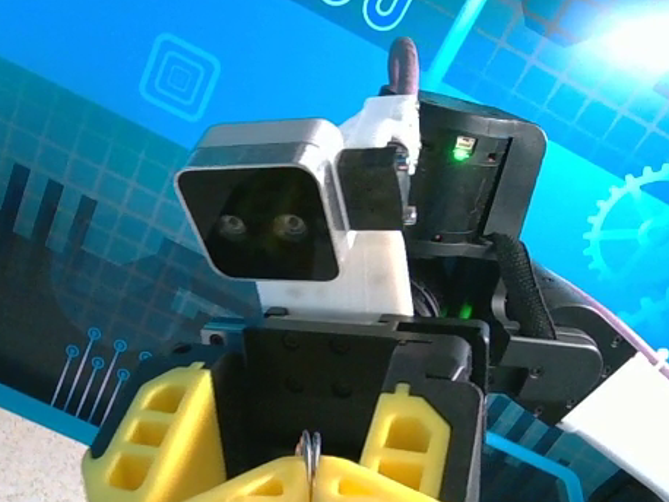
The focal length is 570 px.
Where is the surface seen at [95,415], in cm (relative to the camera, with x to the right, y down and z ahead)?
(-33.3, 22.9, 76.2)

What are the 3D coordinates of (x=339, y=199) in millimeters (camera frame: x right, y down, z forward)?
(1, -13, 151)

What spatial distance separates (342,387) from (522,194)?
4.77 inches

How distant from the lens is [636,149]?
0.64 m

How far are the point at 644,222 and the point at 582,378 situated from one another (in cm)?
48.7

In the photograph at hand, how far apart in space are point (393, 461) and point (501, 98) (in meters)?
0.56

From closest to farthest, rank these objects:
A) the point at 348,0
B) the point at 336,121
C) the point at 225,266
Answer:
the point at 225,266, the point at 348,0, the point at 336,121

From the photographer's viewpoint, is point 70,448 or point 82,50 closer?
point 82,50

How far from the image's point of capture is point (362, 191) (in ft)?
0.49

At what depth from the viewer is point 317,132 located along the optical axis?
0.15m

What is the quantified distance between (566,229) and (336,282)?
0.56 meters

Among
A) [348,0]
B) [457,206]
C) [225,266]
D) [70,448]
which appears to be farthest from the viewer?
[70,448]

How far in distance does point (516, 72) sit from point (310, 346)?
0.53 meters

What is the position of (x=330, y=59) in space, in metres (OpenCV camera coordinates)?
(-0.005, -0.202, 0.610)

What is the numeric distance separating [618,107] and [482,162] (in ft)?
1.57

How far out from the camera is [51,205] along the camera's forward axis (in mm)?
668

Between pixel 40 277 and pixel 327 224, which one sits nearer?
pixel 327 224

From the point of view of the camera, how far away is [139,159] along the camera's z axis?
65.0 centimetres

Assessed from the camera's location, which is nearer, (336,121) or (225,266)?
(225,266)

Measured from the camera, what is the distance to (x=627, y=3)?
1.928ft

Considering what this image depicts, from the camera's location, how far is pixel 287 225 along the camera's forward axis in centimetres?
15.3

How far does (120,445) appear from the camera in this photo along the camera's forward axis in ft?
0.47

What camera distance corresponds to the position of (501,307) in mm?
242
